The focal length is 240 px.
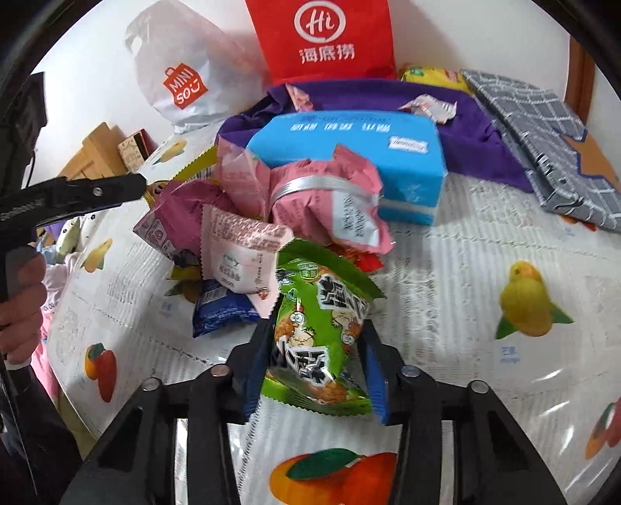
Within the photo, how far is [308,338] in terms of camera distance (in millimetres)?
89

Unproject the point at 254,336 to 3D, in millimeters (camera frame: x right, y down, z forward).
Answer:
(-26, 30, 96)

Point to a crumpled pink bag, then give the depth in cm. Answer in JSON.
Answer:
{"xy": [330, 194], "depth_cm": 11.6}

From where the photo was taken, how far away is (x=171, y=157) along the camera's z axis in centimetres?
34.6

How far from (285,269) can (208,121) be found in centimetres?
46.9

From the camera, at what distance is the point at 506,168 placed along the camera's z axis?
0.168 metres

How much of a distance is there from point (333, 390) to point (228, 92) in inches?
18.95

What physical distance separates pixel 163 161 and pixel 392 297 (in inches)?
17.50

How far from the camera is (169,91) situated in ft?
1.057

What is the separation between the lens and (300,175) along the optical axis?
12.4 centimetres

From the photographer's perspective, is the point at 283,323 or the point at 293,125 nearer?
the point at 283,323

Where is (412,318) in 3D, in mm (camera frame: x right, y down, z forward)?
(59, 33, 133)

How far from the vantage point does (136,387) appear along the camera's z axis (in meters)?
0.134

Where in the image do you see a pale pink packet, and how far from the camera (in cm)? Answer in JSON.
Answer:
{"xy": [241, 249], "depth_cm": 12.5}

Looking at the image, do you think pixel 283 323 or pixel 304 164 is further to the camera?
pixel 304 164

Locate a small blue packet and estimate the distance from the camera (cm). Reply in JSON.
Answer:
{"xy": [222, 311], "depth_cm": 13.6}

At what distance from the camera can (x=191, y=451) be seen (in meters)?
0.039

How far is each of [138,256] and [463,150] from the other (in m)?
0.356

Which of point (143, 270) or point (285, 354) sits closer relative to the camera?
point (285, 354)

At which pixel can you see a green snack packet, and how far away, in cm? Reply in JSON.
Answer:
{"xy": [319, 302], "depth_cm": 9.5}

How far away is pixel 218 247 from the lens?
5.39 inches
